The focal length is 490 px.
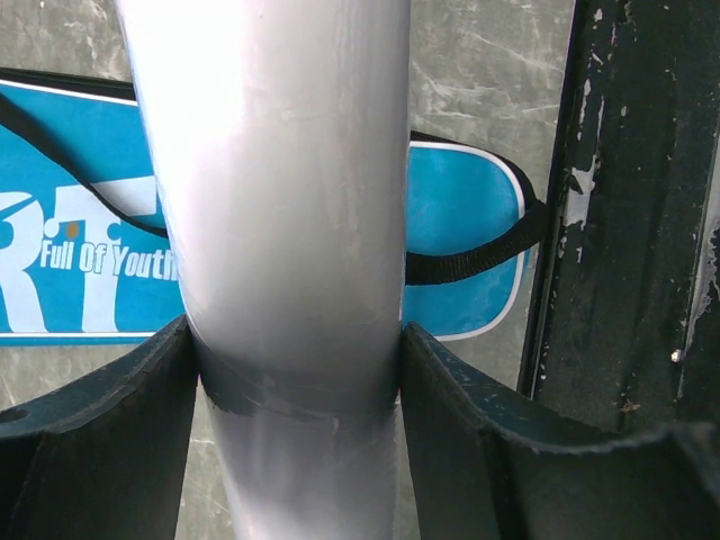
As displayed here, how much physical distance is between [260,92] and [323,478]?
0.099m

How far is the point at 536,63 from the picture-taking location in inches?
10.51

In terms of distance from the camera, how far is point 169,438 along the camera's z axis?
0.363 feet

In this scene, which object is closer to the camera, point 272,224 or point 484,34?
point 272,224

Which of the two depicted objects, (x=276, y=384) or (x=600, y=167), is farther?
(x=600, y=167)

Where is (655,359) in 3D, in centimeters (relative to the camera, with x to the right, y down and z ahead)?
(14.5, 4.4, 24.8)

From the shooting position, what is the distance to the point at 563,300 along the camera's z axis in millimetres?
260

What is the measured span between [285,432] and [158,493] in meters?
0.033

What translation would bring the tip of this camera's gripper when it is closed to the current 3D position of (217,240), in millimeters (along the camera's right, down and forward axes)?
(-13, -25, -47)

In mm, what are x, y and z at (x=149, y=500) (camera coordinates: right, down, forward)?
(-44, 48, 97)

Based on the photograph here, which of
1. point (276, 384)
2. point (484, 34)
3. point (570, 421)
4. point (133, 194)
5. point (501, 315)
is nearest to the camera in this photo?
point (570, 421)

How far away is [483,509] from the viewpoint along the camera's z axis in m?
0.075

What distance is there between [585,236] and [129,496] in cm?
24.1

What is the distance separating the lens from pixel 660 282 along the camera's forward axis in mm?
249

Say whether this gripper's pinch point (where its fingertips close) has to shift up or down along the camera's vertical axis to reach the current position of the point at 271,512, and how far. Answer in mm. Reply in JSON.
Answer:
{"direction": "down", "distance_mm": 51}

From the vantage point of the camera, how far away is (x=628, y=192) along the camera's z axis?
0.255 meters

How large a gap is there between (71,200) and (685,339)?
0.369m

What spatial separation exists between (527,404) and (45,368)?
1.158 ft

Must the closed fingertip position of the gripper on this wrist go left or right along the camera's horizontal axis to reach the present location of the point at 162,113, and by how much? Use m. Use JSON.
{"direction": "left", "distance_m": 0.022}

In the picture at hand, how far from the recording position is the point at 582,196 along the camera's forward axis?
259 mm

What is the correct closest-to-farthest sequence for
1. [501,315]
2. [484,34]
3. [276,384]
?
1. [276,384]
2. [501,315]
3. [484,34]

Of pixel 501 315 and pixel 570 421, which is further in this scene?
pixel 501 315

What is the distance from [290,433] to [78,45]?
344 millimetres

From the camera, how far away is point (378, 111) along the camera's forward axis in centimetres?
9.7

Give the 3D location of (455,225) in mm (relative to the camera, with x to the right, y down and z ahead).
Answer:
(48, -23, 254)

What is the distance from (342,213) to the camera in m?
0.101

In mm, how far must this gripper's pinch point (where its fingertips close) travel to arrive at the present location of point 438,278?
106
